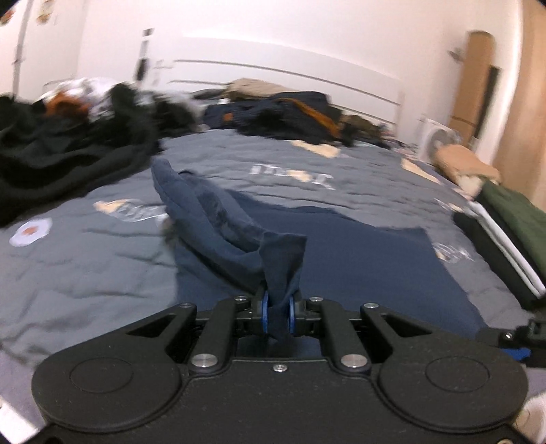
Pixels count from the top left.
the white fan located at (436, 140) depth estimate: 158.5 cm
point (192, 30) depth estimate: 141.8 cm
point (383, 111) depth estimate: 171.7 cm
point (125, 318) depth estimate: 19.3 cm
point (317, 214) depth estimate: 38.5 cm
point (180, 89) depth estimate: 161.1 cm
